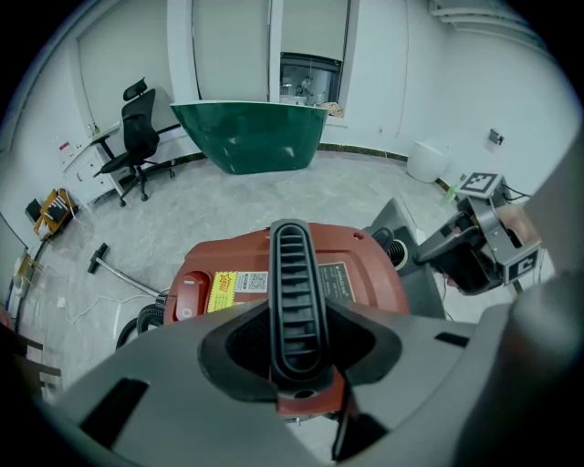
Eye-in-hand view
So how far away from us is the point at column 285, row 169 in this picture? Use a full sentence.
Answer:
Measured from the camera, the point at column 285, row 169 is 1125 millimeters away.
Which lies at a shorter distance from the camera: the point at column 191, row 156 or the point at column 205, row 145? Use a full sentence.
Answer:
From the camera's viewpoint, the closer of the point at column 191, row 156 and the point at column 205, row 145 is the point at column 205, row 145.
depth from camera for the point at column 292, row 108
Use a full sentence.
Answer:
The point at column 292, row 108 lies at roughly 707 millimeters from the camera.
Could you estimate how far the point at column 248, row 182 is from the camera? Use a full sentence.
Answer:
The distance between the lens and the point at column 248, row 182 is 998 millimeters.
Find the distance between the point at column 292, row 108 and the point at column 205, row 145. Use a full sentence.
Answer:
The point at column 292, row 108 and the point at column 205, row 145 sit about 665 millimeters from each other.
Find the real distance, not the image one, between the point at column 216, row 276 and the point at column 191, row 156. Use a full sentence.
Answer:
The estimated distance from the point at column 191, row 156 to the point at column 216, row 276 is 1896 millimeters.
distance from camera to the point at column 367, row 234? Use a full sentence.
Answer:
The scene depth at the point at column 367, row 234 is 144 millimeters.
